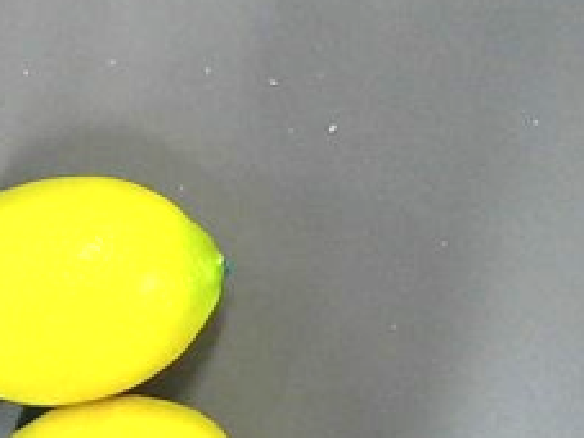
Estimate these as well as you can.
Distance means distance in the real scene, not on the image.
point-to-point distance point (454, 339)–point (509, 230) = 3.9 centimeters
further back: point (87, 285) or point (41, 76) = Point (41, 76)
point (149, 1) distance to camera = 33.8 centimeters
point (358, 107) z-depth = 33.0 centimeters
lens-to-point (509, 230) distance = 32.5 centimeters
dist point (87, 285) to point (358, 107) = 10.3 centimeters
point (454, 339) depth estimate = 33.1 centimeters
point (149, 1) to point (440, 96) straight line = 10.2 centimeters
